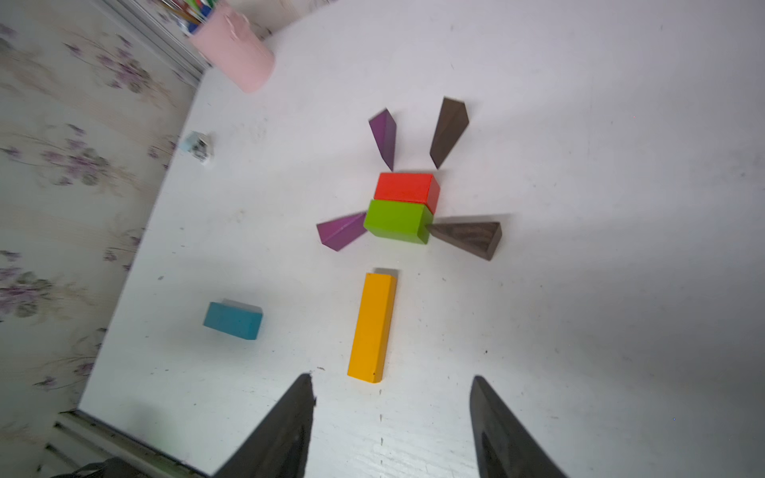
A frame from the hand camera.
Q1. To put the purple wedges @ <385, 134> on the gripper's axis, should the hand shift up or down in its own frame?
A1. up

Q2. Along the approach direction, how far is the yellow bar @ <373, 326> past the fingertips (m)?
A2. 0.128 m

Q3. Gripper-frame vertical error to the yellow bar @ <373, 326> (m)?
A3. down: 0.095 m

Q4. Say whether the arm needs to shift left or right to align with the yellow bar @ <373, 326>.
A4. left

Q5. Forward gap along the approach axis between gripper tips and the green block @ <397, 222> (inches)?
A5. 6.9 in

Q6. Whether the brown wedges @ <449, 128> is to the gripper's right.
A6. yes

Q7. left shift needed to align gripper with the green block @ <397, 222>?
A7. no

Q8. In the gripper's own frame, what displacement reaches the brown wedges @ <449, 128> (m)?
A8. right: 0.063 m, up: 0.058 m, forward: 0.232 m

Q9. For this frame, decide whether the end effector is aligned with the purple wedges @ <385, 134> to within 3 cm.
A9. no

